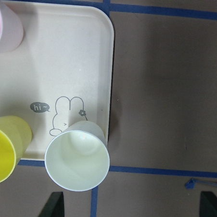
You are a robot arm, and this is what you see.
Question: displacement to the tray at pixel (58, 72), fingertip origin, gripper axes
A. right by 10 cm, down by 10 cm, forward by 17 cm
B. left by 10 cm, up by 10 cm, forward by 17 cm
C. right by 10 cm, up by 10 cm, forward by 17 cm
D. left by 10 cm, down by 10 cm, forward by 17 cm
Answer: B

